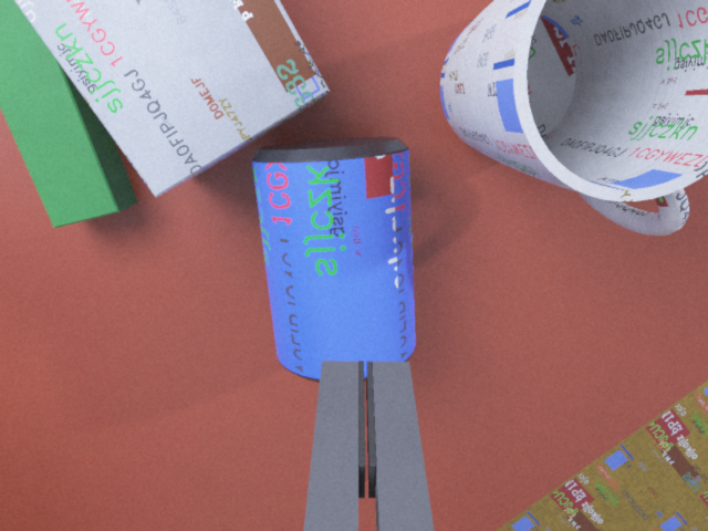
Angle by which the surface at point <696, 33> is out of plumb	1°
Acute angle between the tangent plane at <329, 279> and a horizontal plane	10°
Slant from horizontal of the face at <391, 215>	40°
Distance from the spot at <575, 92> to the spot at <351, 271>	0.160 m
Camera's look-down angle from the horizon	72°
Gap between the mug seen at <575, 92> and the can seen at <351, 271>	0.027 m
